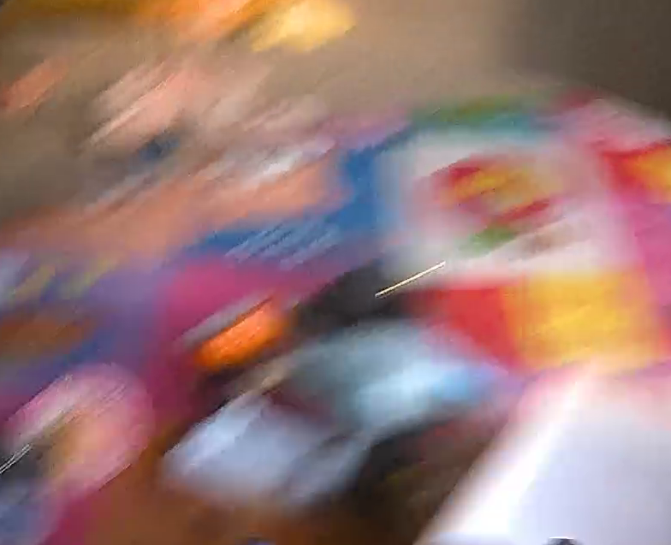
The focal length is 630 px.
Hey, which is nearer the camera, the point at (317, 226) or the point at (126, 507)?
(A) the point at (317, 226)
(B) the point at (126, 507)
B
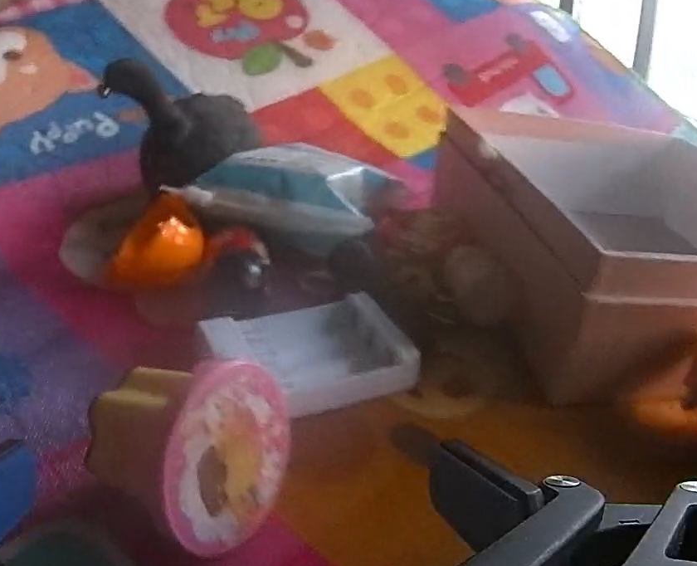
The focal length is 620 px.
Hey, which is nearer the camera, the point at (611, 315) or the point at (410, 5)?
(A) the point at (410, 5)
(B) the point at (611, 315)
B
